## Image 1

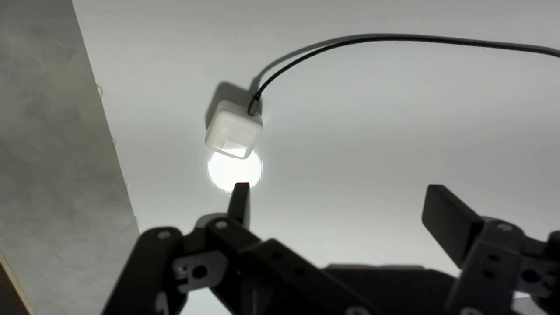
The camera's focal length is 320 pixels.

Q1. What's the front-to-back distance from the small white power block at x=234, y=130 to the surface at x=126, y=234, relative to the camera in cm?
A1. ~9.6 centimeters

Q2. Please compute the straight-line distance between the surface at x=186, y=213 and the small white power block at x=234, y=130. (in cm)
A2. ~13.6 centimeters

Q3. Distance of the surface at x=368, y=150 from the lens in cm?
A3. ~35.0 centimeters

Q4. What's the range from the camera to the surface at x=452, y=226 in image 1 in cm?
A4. ~13.5 centimeters

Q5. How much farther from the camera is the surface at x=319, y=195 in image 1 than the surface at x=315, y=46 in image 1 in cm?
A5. ~8.5 centimeters

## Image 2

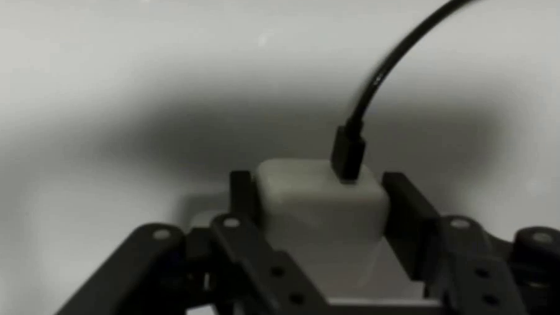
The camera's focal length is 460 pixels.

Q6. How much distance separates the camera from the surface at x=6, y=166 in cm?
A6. ~15.4 centimeters

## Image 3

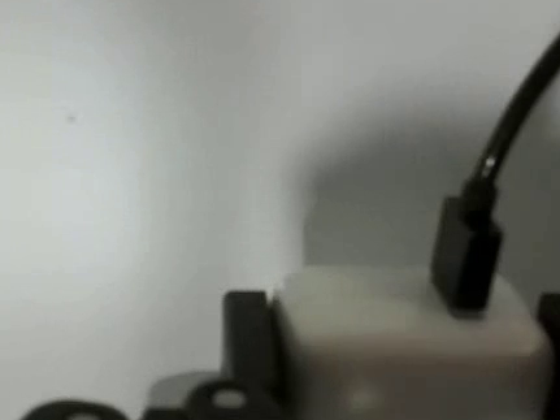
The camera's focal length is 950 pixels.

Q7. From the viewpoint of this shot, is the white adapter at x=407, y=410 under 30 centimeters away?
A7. yes

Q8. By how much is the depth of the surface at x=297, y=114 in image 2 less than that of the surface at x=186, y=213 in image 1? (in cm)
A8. 19.0 centimeters

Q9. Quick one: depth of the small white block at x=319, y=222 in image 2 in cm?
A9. ~15.4 centimeters

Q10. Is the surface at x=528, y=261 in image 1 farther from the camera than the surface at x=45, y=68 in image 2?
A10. no

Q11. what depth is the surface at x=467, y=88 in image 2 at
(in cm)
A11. ~19.5 centimeters

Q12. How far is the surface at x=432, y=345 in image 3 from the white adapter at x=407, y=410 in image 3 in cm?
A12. ~1.1 centimeters

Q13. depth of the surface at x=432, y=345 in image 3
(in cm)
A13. ~14.3 centimeters

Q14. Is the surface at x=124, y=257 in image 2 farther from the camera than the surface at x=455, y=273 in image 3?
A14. no

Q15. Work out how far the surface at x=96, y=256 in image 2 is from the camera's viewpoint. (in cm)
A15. ~18.1 centimeters

